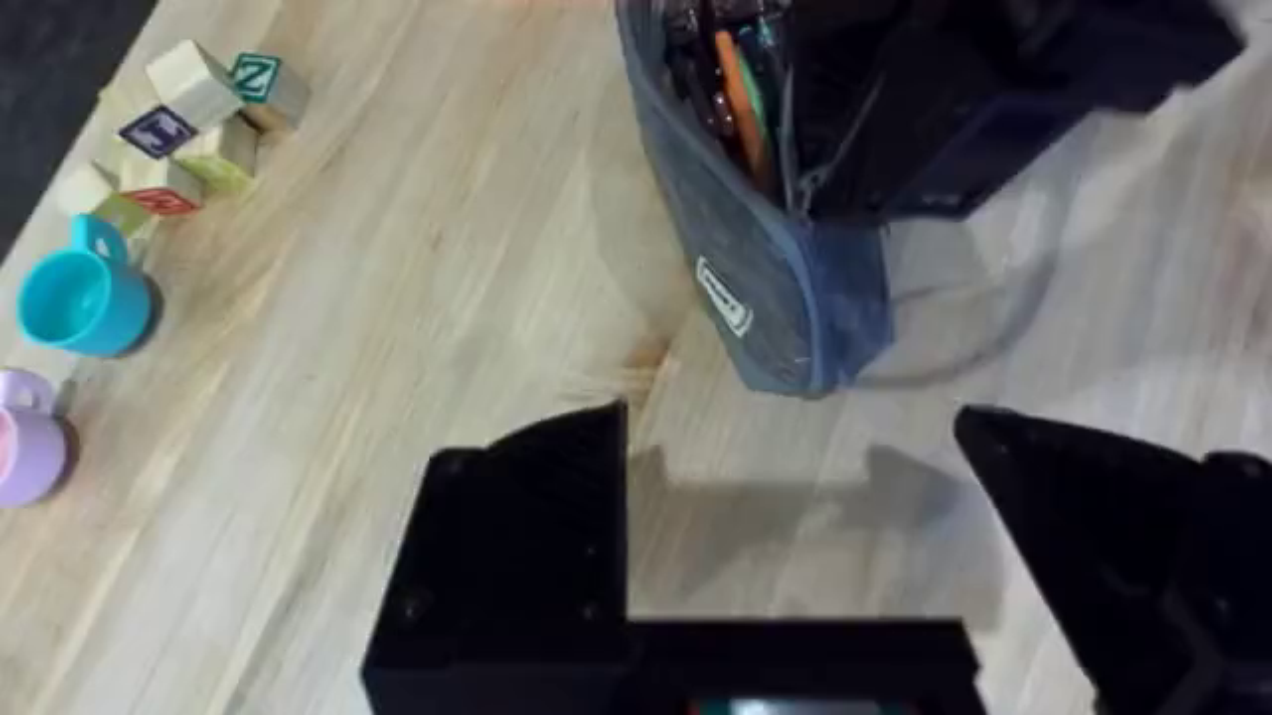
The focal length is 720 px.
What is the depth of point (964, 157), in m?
0.19
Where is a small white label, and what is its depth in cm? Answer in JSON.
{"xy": [736, 310], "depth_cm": 32.6}
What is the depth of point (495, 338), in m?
0.39
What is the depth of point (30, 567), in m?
0.40
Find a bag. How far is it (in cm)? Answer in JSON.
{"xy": [788, 271], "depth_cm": 28.6}
